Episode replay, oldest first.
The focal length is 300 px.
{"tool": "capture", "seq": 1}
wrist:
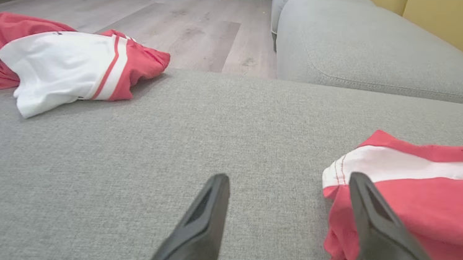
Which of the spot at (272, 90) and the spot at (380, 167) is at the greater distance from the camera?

The more distant is the spot at (272, 90).

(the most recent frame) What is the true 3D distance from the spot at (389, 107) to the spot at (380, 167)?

approx 19.0 centimeters

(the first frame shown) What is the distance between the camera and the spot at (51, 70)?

34.6 centimeters.

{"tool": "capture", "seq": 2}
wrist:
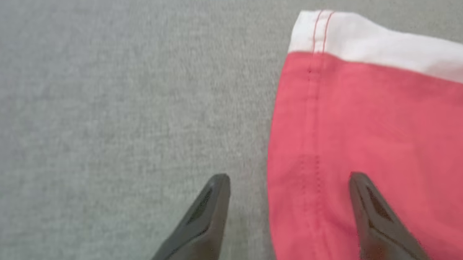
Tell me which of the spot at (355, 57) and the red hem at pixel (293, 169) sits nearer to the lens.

The red hem at pixel (293, 169) is the nearer one.

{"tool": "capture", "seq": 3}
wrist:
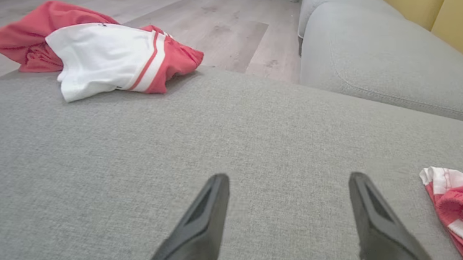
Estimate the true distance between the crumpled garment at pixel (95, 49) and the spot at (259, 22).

Best guess: 216.0 centimeters.

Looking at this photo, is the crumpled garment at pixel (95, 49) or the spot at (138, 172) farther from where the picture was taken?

It's the crumpled garment at pixel (95, 49).

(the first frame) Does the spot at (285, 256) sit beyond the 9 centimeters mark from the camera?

yes

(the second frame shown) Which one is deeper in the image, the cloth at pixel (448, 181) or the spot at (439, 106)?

The spot at (439, 106) is more distant.

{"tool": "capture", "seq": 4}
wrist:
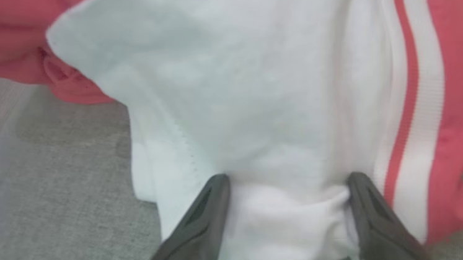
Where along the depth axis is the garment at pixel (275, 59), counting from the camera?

8.9 centimeters from the camera.

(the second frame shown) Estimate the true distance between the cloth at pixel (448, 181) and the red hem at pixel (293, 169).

Just about 6.2 centimeters.

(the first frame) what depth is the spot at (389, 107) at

The camera is 36.9 centimeters from the spot at (389, 107).

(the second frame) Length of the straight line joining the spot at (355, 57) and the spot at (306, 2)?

roughly 6.8 centimeters

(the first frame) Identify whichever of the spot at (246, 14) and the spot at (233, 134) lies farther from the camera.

The spot at (246, 14) is further away.

